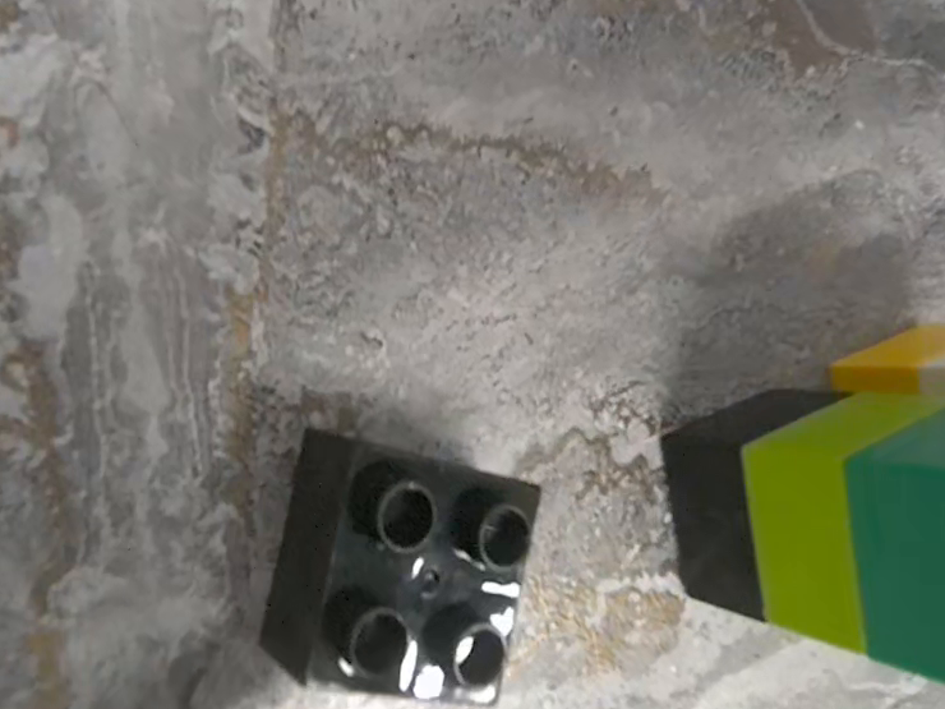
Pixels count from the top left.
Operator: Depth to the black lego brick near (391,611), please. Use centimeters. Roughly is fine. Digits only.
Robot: 11
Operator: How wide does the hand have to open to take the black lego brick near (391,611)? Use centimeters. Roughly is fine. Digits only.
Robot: 4
